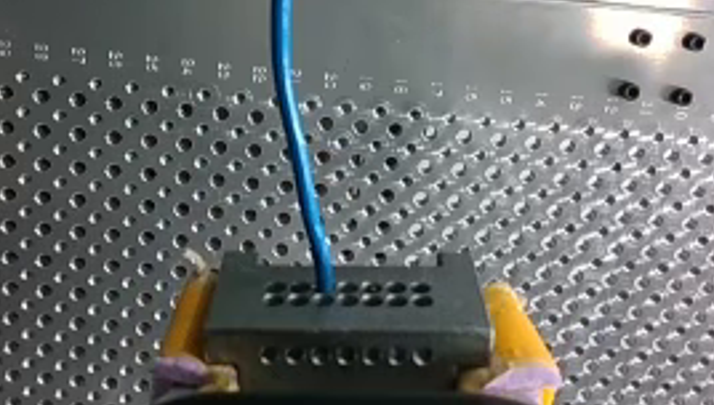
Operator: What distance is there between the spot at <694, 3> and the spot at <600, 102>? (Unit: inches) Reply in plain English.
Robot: Looks like 3 inches.
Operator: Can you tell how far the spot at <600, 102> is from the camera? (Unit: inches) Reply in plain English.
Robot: About 18 inches.
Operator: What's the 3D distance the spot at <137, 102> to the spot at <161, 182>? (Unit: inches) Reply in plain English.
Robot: approx 2 inches
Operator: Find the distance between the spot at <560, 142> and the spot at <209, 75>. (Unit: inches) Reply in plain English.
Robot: Estimated: 8 inches.
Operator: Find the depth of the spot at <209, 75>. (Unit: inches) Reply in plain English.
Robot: The camera is 18 inches from the spot at <209, 75>.
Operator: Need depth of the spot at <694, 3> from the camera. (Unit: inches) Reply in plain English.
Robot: I'd say 17 inches.
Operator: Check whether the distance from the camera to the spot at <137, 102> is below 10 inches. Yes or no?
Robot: no
